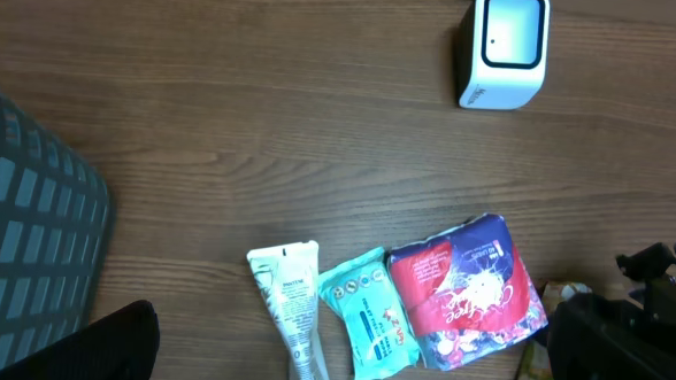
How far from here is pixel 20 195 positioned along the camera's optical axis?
0.26 meters

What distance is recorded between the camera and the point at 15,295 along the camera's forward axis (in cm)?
26.4

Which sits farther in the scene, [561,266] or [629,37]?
[629,37]

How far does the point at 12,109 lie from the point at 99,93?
0.665 feet

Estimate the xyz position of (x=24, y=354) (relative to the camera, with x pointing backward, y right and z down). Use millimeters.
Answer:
(-281, -233, 122)

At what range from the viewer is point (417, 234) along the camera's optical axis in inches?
17.02

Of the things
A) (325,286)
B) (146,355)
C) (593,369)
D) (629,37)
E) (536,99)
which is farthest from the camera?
(629,37)

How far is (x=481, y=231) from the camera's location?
384mm

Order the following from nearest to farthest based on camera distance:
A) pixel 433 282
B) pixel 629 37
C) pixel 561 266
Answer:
pixel 433 282 → pixel 561 266 → pixel 629 37

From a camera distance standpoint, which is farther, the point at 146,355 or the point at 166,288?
the point at 166,288

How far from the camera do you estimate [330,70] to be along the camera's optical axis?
0.47 meters

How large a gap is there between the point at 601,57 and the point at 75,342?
641 millimetres

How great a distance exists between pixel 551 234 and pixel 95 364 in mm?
482

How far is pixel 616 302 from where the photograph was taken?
1.051ft

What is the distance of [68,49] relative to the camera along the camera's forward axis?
17.69 inches

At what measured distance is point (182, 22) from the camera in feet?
1.54

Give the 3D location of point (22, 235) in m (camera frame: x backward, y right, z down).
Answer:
(-0.263, -0.220, 0.032)

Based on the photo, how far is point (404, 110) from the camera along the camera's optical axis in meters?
0.47

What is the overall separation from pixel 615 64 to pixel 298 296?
1.736 ft

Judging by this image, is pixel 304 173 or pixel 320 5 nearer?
pixel 304 173

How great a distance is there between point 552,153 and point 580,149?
0.131ft

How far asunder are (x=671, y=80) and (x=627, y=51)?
0.07 m

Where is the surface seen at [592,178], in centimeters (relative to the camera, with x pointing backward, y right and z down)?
(-46.6, 32.6, -1.5)
